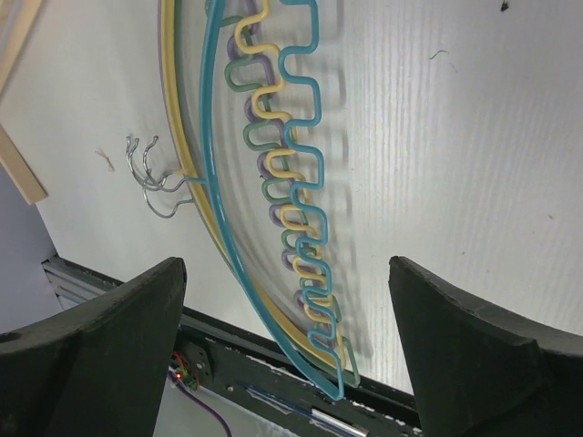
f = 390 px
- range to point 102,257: 581 mm
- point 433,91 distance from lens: 242 mm
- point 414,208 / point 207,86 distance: 178 mm
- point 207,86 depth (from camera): 296 mm
